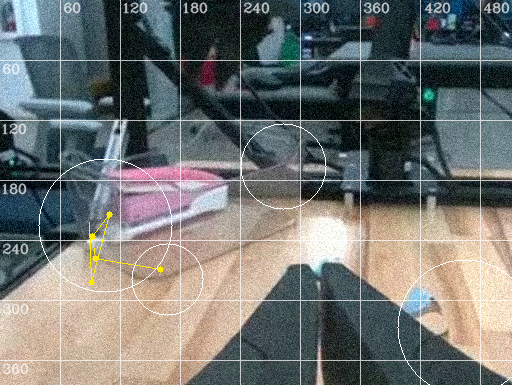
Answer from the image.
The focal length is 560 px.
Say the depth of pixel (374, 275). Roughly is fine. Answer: The camera is 55 cm from pixel (374, 275).
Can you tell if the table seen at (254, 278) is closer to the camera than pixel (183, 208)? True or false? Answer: True
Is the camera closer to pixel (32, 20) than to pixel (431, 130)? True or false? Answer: False
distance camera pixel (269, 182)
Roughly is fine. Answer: 75 cm or so.
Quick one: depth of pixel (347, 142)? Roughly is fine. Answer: 122 cm or so.
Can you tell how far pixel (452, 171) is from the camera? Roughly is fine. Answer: It's about 83 cm away.
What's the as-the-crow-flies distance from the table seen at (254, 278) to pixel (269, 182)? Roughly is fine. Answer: ~22 cm
